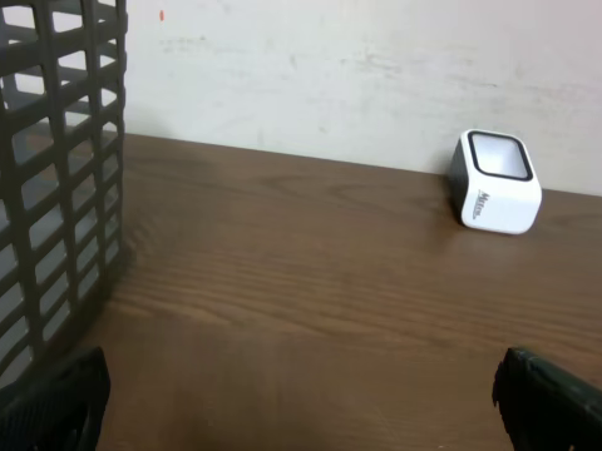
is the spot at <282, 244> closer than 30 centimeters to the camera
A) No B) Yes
A

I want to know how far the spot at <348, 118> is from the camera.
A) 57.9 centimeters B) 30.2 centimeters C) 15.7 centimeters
A

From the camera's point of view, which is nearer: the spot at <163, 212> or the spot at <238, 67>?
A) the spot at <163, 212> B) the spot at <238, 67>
A

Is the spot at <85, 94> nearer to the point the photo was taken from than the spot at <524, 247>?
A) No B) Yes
B

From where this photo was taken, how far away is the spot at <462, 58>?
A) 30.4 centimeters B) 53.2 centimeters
B

